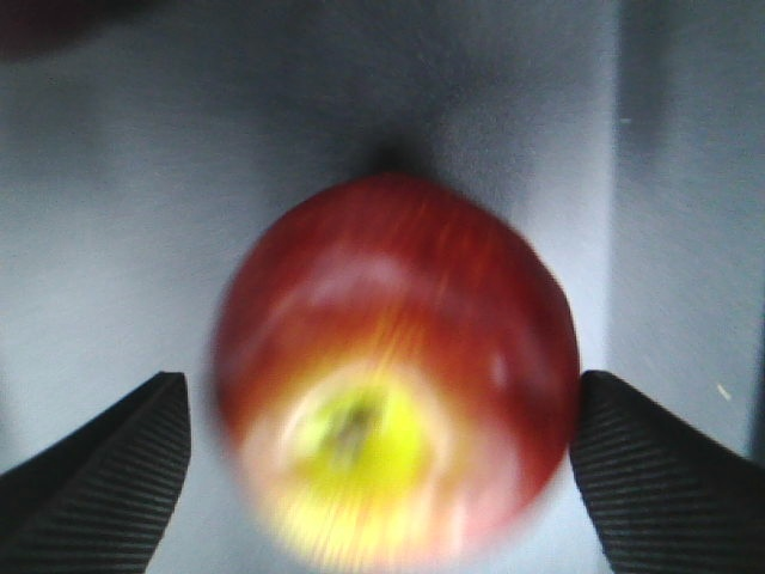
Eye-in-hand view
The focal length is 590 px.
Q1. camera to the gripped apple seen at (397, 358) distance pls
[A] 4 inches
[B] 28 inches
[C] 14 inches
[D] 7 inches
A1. A

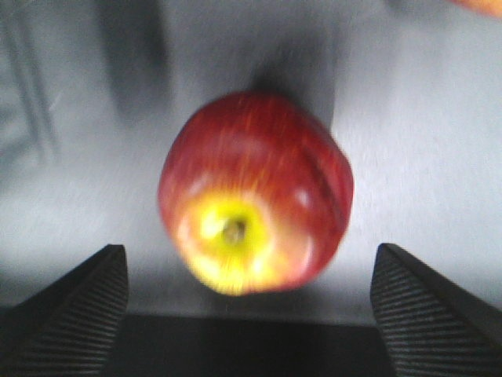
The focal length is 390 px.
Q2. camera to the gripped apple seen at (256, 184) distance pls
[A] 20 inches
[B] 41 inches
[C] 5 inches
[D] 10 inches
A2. C

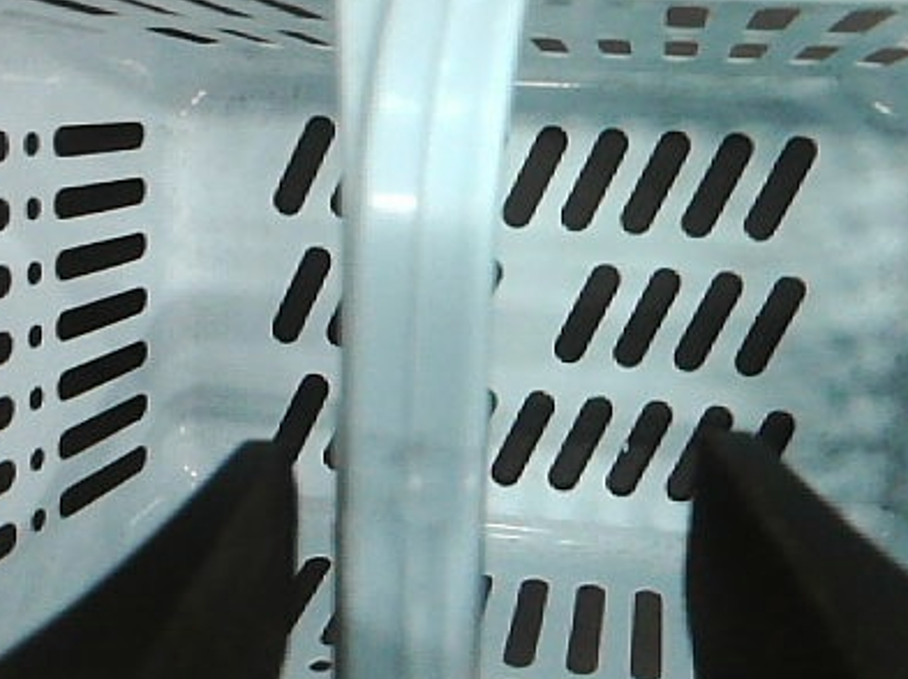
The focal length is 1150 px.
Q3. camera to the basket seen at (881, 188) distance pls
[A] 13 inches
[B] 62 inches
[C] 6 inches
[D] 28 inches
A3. A

